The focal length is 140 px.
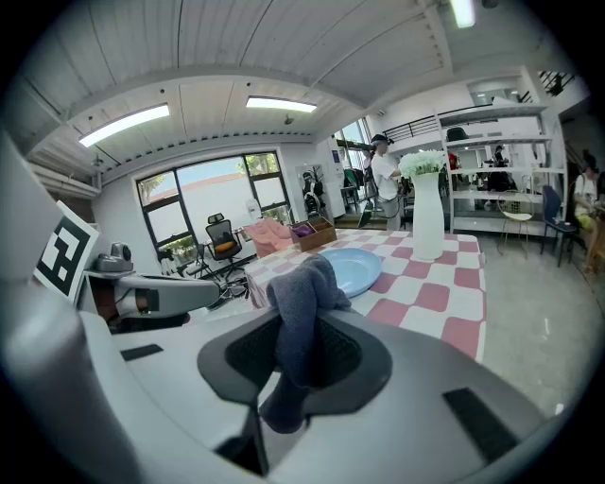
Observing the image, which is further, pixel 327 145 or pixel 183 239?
pixel 327 145

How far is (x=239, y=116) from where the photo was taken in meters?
2.157

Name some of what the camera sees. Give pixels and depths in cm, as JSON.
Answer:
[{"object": "dark blue-grey cloth", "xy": [302, 302], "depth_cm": 8.7}, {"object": "plate", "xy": [350, 270], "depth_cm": 40.7}]

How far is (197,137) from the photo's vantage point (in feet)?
7.290

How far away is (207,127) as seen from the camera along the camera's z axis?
6.765 ft

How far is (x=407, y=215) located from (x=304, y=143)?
11.381ft

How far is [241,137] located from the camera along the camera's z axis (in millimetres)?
2849

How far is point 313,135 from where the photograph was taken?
12.656 ft

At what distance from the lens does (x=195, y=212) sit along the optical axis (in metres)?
2.766

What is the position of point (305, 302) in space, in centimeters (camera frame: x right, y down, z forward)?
(0.4, 4.2, 8.8)

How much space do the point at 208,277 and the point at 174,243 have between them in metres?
1.123

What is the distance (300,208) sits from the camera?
3783 mm

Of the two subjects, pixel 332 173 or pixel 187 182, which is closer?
pixel 187 182

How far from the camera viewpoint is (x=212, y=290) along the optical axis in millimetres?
132

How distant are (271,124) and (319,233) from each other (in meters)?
3.435

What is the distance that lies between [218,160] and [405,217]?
159.00 inches

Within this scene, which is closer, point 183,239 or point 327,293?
point 327,293

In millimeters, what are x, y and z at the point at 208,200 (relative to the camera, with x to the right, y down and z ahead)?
(-2096, -848, 2905)
